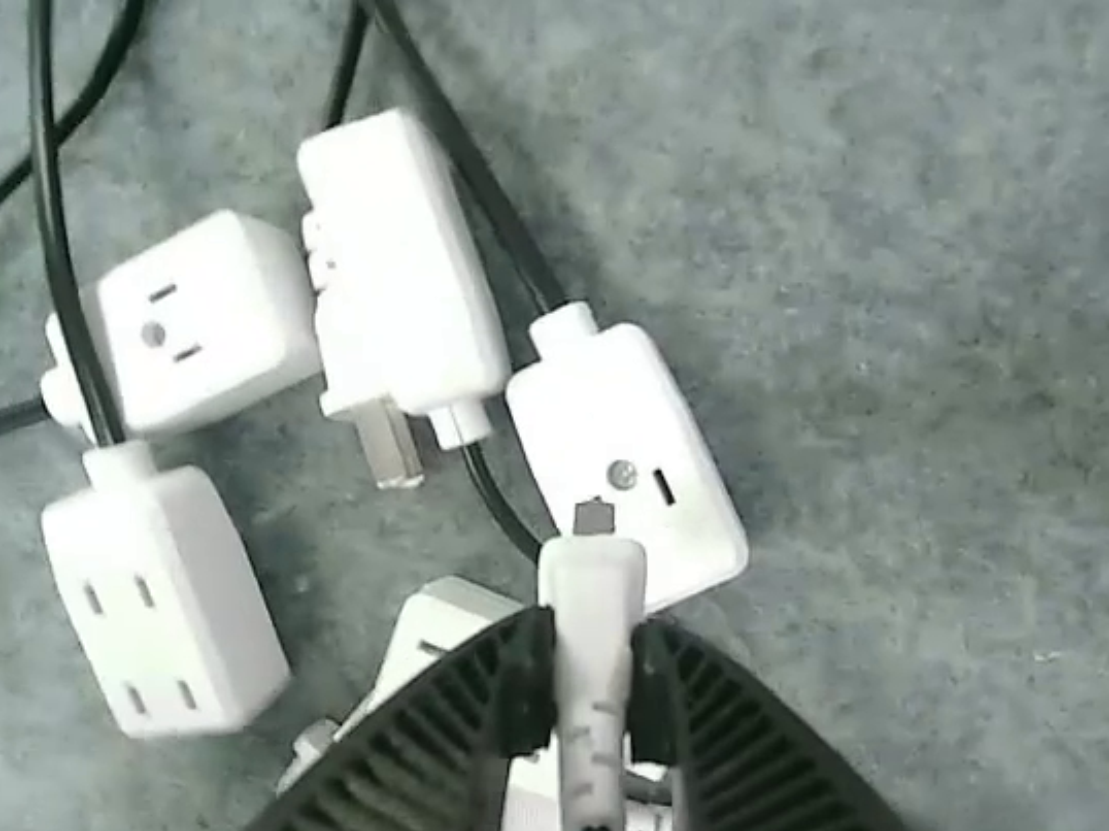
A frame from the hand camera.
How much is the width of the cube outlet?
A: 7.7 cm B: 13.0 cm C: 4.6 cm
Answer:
C: 4.6 cm
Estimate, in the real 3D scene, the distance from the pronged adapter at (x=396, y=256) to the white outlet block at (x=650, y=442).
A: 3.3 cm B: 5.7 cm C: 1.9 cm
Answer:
B: 5.7 cm
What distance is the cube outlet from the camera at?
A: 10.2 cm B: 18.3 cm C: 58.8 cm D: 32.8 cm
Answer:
B: 18.3 cm
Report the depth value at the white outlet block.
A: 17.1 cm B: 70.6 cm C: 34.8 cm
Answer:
A: 17.1 cm
